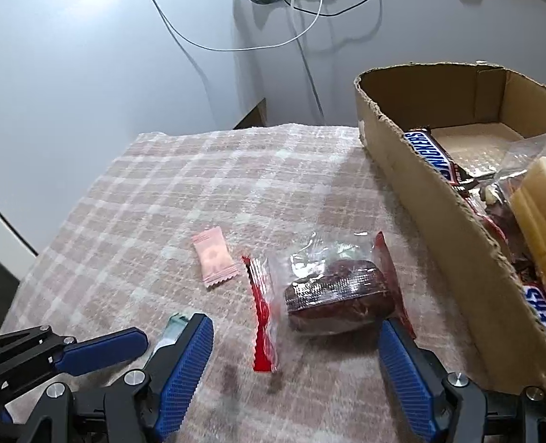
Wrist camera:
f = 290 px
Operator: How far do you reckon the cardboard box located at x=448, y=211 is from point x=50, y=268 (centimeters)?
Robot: 33.0
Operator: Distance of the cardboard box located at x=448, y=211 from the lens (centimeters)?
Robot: 9.7
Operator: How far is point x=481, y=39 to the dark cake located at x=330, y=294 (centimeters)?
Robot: 59.6
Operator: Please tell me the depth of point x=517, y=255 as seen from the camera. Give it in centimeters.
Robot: 10.8
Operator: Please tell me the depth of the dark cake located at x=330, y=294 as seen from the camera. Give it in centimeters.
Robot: 11.4
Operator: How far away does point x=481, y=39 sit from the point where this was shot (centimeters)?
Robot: 36.9
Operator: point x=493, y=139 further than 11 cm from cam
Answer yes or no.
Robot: Yes.
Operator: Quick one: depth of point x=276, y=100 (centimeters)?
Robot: 70.0
